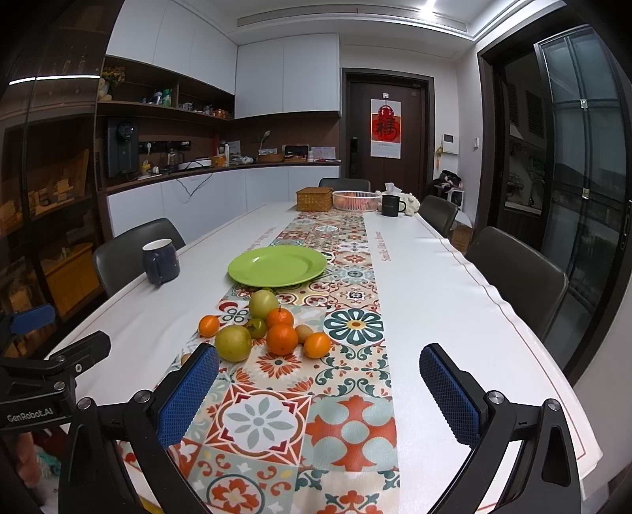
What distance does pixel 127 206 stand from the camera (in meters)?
0.855

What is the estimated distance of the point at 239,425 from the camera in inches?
8.05

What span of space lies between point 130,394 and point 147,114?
179.6 centimetres

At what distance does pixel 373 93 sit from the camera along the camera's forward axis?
203.0 centimetres

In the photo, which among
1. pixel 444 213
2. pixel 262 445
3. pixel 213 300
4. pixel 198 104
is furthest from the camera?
pixel 198 104

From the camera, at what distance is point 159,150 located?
1.364 m

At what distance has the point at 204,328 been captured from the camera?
317 millimetres

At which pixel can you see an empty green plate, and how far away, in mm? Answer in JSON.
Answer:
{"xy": [277, 265], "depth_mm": 550}

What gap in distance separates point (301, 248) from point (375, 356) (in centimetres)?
36.8

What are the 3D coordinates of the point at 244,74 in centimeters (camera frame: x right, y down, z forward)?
(-71.7, -188.2, 167.6)

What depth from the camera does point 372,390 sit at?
250 millimetres

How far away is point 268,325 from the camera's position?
1.092 ft

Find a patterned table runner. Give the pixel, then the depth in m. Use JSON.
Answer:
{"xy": [316, 380], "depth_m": 0.267}

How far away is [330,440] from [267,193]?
2.240m

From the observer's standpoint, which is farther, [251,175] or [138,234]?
[251,175]

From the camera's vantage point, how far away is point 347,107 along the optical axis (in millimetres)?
2075

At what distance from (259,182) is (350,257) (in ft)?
6.058

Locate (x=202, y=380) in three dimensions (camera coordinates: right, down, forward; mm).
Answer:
(-50, 46, 87)

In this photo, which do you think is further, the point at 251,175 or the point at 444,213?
the point at 251,175
